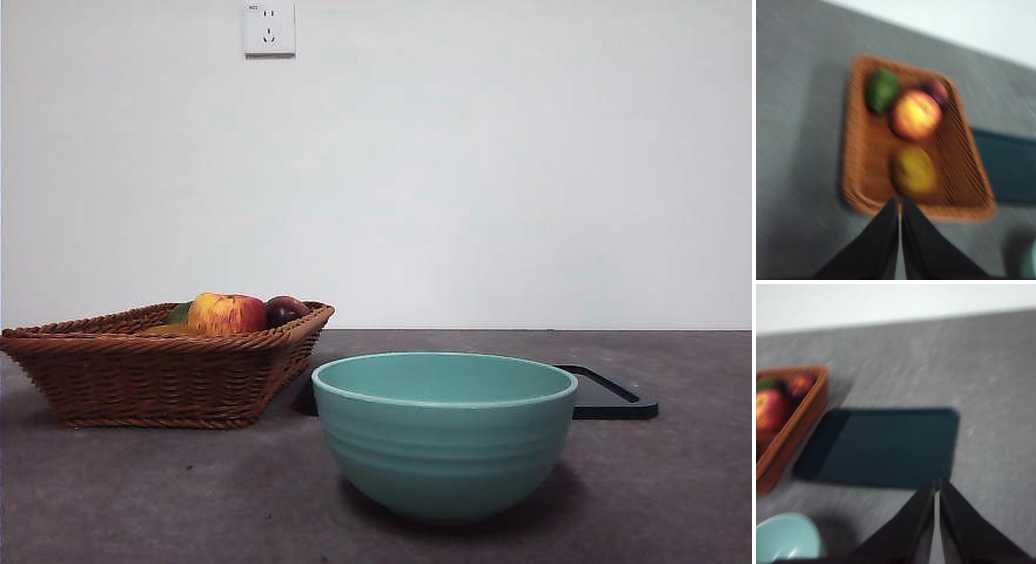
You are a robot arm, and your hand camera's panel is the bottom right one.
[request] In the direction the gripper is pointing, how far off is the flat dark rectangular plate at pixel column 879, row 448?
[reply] 29.1 centimeters
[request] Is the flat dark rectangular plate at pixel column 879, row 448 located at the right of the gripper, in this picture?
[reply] nope
